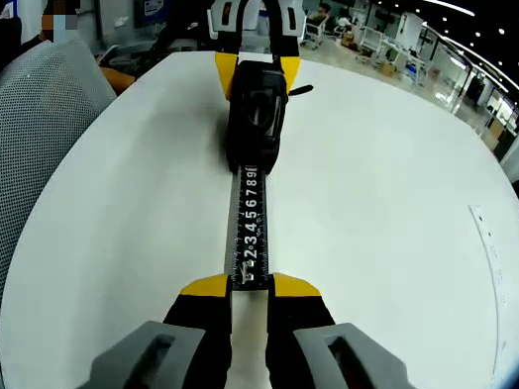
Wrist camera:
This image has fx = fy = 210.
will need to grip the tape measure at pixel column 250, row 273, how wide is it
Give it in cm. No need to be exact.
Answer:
Best guess: 2 cm.
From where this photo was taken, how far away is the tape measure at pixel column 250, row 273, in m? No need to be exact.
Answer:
0.12 m.
